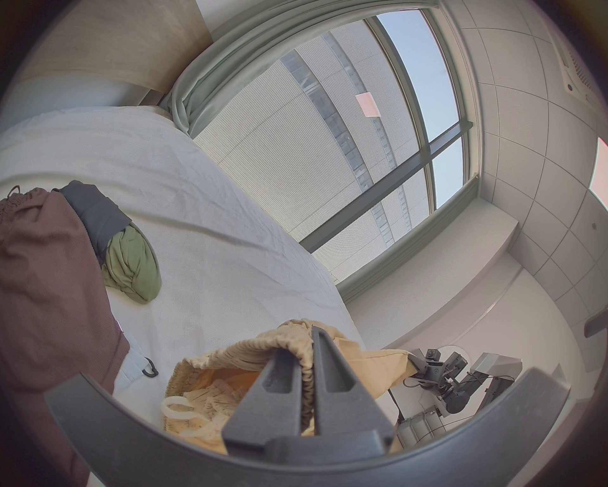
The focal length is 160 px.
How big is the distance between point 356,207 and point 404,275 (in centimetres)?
121.6

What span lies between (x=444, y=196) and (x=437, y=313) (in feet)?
5.029

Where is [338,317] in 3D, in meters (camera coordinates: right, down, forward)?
(0.238, 0.488, 1.011)

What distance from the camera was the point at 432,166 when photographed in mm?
1417

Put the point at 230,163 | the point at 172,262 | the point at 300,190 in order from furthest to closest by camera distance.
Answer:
the point at 300,190, the point at 230,163, the point at 172,262

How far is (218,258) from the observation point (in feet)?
1.442

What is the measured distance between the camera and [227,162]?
1.012m

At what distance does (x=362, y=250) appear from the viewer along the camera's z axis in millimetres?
1831

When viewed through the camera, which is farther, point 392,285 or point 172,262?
point 392,285

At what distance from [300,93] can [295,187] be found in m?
0.701

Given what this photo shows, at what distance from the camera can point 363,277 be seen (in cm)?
189.9

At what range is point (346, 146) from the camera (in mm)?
1187

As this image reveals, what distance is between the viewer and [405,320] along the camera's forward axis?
1.654m

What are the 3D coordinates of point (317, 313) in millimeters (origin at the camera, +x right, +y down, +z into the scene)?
(71, 347, 778)

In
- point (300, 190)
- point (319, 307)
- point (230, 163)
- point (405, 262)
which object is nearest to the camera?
point (319, 307)

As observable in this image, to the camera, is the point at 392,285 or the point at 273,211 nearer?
the point at 273,211

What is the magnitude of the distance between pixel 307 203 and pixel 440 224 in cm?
185.5

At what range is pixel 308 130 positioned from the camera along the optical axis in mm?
1034

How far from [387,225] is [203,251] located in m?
1.812

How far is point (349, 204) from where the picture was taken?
153.6 centimetres

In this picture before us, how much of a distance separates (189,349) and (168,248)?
22.0 centimetres

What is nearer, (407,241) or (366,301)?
(407,241)

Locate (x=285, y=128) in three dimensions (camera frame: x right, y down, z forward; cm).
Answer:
(-12.1, -79.0, 98.6)
